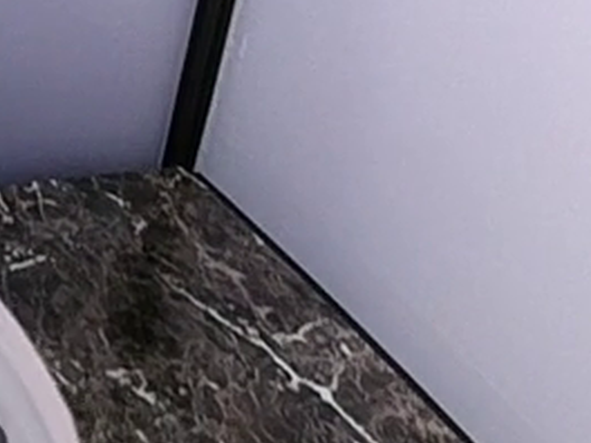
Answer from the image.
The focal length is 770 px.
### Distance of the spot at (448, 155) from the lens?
25.2 in

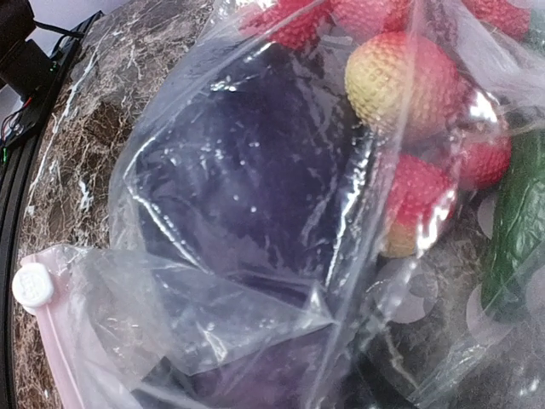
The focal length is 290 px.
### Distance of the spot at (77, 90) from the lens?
9.9 in

